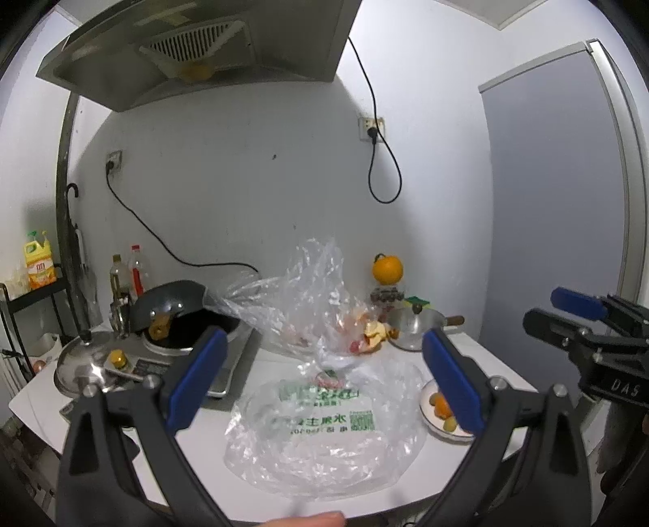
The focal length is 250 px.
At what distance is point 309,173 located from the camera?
2.535ft

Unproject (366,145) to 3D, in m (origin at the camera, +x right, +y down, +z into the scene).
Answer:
(0.149, -0.399, 0.774)

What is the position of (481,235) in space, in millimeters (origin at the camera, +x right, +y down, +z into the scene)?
(665, -111, 884)

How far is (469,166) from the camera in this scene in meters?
0.826

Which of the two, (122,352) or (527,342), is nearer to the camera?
(122,352)

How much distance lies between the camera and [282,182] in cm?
76.8

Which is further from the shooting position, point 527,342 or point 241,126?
point 241,126

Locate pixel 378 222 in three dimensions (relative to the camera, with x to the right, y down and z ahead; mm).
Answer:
(192, -136, 827)

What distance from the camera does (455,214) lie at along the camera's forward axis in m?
0.855

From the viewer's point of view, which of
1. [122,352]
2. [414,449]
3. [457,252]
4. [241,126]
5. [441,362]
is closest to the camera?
[441,362]

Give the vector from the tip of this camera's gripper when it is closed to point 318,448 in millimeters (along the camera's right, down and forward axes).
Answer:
(-6, 256, 178)

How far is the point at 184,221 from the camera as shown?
0.750 meters

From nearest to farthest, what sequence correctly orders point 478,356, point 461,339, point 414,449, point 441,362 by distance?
point 441,362
point 414,449
point 478,356
point 461,339

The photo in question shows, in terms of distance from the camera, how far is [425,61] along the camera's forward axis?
72.3 centimetres

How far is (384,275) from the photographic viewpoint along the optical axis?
730mm

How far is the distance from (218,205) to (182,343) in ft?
1.563

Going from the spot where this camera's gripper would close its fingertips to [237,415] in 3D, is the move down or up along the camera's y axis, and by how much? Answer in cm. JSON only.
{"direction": "down", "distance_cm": 21.7}

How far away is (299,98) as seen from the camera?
718 millimetres

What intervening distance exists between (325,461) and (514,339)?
26.30 inches

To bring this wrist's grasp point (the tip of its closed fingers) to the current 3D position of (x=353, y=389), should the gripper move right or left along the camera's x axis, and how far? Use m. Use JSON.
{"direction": "right", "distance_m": 0.061}

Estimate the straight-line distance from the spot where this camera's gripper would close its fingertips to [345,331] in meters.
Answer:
0.461

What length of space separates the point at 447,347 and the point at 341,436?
0.349 m

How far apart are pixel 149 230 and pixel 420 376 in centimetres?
93.4

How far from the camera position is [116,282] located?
0.661 metres

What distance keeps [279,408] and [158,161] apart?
0.867 metres

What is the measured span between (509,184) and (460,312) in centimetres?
58.7

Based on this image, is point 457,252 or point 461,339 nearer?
point 461,339
